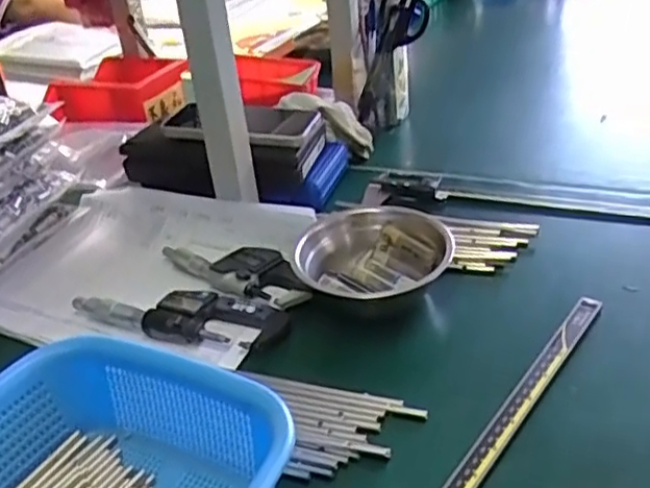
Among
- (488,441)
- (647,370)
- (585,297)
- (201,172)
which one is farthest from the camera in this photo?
(201,172)

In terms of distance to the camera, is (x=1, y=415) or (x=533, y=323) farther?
(x=533, y=323)

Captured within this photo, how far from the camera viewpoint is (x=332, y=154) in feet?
2.381

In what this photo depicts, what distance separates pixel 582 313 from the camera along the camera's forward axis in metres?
0.535

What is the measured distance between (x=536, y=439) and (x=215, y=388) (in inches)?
7.94

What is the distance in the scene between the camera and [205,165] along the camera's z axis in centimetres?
64.5

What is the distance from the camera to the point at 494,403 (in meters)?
0.506

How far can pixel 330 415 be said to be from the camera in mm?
479

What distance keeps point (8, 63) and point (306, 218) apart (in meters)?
0.676

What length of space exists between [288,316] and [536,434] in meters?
0.204

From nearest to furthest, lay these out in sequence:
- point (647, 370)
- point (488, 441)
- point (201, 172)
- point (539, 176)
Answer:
1. point (488, 441)
2. point (647, 370)
3. point (201, 172)
4. point (539, 176)

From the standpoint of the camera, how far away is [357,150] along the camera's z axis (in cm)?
76.7

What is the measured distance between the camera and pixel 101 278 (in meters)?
0.646

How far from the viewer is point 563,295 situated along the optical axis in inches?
22.37

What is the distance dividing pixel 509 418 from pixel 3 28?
120.7 cm

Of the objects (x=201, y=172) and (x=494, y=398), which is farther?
(x=201, y=172)

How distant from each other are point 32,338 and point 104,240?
5.54 inches

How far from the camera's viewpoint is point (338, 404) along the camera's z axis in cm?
48.5

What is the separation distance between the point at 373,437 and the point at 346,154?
36.7 cm

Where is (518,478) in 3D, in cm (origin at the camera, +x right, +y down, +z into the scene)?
(11.5, 13.9, 42.2)

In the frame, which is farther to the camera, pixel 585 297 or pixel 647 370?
pixel 585 297

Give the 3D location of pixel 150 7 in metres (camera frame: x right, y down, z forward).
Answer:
(-0.248, -0.336, 1.007)

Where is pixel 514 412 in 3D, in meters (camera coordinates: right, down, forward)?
(0.123, 0.109, 0.463)
